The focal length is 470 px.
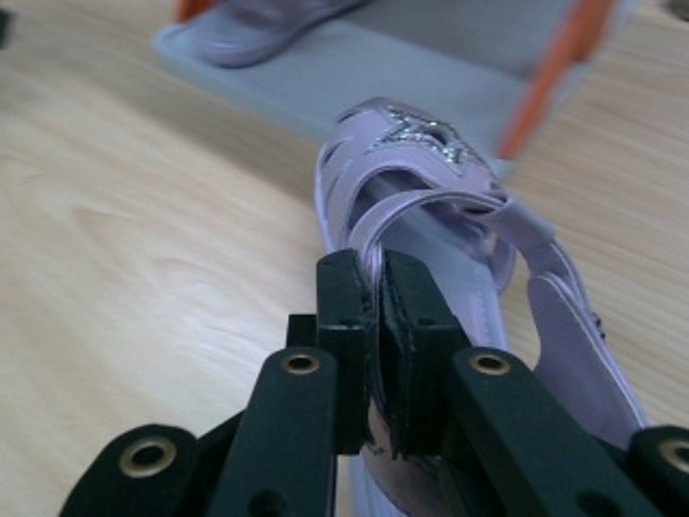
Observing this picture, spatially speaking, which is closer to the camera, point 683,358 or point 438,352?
point 438,352

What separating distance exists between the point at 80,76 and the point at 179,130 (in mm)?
96

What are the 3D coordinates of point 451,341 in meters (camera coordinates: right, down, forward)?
(0.017, 0.014, 0.077)

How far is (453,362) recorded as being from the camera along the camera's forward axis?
0.238ft

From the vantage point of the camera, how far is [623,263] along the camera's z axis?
0.203m

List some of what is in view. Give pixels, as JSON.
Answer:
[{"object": "lilac sandal", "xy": [453, 216]}]

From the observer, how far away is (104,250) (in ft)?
0.674

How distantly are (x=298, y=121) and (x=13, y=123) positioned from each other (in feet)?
0.553

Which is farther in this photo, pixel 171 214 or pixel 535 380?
pixel 171 214

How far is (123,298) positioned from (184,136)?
10.7cm

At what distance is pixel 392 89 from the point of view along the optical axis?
0.266m

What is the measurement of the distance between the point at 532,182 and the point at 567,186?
0.053 feet

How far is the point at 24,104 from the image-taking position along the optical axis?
0.275m

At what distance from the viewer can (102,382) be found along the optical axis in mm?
168

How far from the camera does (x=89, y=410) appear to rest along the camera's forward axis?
6.37 inches

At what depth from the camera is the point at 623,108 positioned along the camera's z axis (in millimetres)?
270

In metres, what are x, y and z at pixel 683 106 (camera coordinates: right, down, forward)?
(0.192, -0.086, 0.272)

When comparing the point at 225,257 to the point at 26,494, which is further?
the point at 225,257
